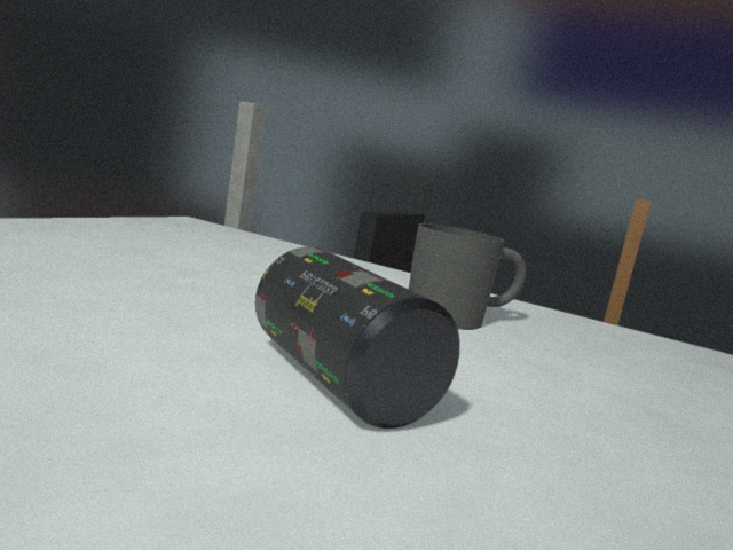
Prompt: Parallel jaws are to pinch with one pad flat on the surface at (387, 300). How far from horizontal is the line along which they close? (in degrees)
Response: 66

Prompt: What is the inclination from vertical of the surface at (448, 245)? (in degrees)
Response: 1

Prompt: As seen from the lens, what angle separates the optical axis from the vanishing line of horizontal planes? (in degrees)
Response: 11

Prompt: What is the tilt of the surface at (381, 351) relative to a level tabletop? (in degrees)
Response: 90

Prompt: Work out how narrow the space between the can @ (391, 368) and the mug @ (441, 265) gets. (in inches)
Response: 5

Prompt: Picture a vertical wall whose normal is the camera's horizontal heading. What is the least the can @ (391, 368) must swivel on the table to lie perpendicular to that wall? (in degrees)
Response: 34

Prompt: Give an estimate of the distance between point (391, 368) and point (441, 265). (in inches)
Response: 9

